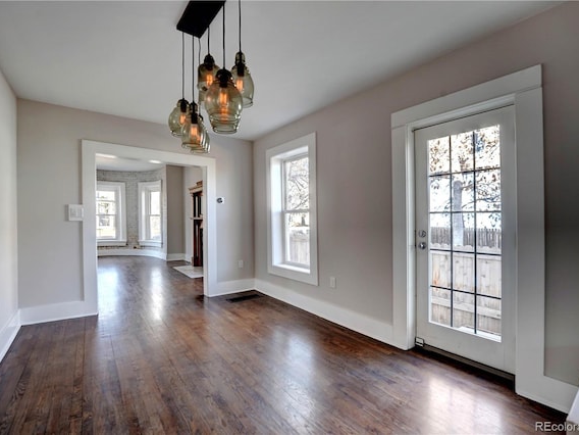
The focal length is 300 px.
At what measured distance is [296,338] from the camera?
285 cm

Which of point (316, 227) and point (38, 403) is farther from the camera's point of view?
point (316, 227)

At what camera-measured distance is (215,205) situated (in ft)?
14.5

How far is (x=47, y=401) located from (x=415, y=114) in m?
3.37

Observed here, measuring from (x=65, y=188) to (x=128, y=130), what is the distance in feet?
3.33

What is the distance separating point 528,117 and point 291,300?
307 centimetres

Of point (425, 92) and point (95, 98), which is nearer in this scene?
point (425, 92)

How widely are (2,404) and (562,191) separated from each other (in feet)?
12.0

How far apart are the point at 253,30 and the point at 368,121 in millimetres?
1431

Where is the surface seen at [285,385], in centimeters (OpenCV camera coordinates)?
(-3, 116, 205)

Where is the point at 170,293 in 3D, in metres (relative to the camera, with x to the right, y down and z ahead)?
(-1.83, 1.17, 4.48)

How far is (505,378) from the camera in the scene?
2.15 metres

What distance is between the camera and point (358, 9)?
1856 millimetres

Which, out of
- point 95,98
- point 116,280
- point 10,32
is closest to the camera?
point 10,32

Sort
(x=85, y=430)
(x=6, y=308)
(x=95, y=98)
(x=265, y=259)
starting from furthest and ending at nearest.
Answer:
(x=265, y=259)
(x=95, y=98)
(x=6, y=308)
(x=85, y=430)

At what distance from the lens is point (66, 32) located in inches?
77.3

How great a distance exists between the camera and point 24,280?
305 centimetres

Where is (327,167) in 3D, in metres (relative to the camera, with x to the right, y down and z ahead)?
(0.43, -0.56, 3.43)

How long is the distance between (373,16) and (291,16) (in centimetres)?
53

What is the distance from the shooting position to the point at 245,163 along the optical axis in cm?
473

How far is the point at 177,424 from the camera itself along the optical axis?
5.35 ft

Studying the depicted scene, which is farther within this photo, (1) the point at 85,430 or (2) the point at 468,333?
(2) the point at 468,333

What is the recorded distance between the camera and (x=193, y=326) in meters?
3.14
